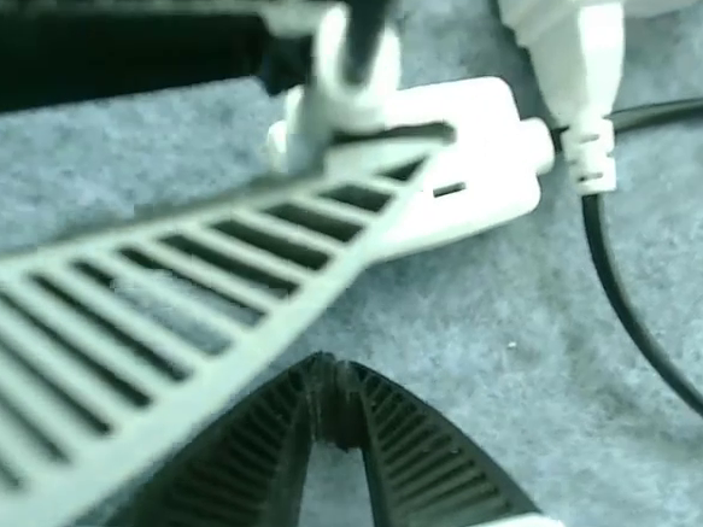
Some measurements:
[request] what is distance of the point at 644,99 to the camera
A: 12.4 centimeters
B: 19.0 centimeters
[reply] A
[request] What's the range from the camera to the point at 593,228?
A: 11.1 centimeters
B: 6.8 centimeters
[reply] A
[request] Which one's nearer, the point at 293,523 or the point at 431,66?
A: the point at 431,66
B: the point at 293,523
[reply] B
